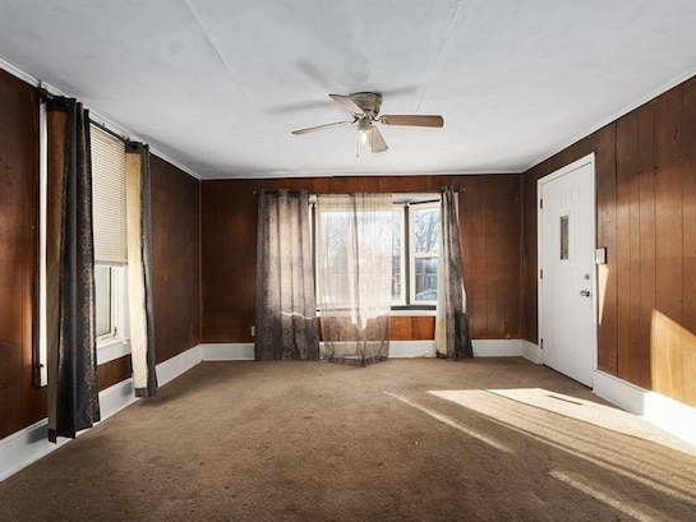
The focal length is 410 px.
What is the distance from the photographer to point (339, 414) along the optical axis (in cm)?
327

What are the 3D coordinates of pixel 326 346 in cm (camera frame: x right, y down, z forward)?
(-27, 107, 512)

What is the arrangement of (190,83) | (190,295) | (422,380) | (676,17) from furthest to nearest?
(190,295), (422,380), (190,83), (676,17)

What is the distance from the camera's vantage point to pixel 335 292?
17.0 ft

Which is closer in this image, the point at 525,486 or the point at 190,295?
the point at 525,486

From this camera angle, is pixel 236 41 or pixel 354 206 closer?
pixel 236 41

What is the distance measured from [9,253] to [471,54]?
117 inches

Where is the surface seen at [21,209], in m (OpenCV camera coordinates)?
(-2.01, -0.31, 2.60)

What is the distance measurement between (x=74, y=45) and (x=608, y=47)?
2.96 meters

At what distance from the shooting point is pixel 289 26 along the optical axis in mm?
2081

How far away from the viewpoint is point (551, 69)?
2506 millimetres

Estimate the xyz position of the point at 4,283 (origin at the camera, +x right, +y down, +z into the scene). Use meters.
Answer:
(-2.01, 0.13, 2.47)

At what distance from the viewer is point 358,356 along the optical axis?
5.02 metres

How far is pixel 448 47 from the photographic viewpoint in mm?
2267

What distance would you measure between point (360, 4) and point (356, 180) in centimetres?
343

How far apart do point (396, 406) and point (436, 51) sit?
2661 millimetres

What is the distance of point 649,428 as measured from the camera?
110 inches

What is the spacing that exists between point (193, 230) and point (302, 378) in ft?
7.74

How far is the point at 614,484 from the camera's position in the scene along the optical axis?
2.12 m

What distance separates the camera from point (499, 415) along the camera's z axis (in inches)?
124

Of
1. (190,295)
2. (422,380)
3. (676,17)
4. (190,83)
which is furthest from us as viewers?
(190,295)

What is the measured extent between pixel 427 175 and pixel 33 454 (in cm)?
464

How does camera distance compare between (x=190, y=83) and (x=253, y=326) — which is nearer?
(x=190, y=83)
